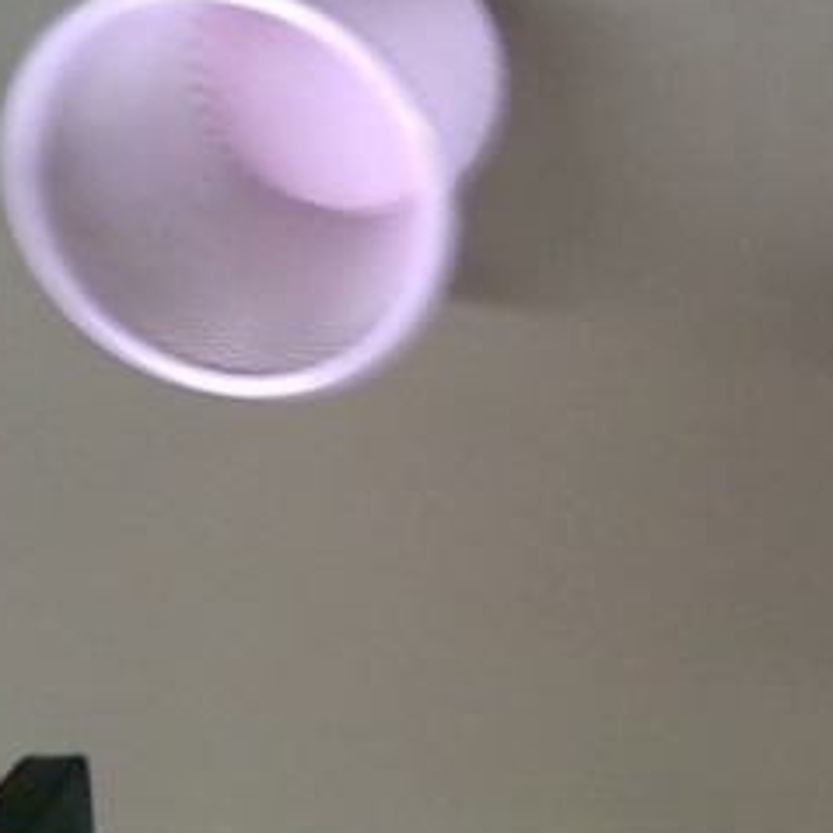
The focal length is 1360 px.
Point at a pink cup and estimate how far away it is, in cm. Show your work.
Position in the image: (243, 138)
Edges: (33, 269), (502, 67)
Apparent size = sqrt((502 - 33)^2 + (269 - 67)^2) = 511 px
Actual size: about 12.4 cm
Depth = focal length * actual size / apparent size = 1360 * 12.4 / 511 = 33.0 cm
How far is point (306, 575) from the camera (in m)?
0.43
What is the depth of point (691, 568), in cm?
41.5
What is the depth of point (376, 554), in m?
0.42
